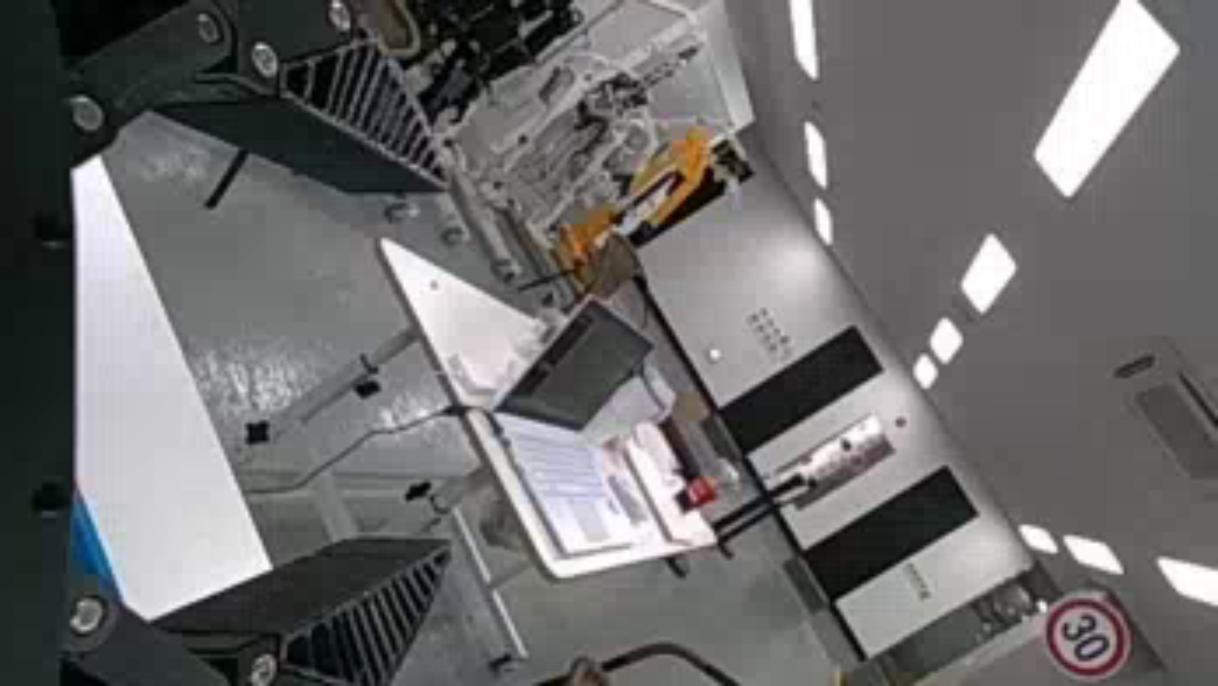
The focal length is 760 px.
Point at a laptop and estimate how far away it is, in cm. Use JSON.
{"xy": [589, 362], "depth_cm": 128.6}
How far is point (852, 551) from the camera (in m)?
9.454
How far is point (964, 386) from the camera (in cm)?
770.0
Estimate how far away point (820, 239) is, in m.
9.407
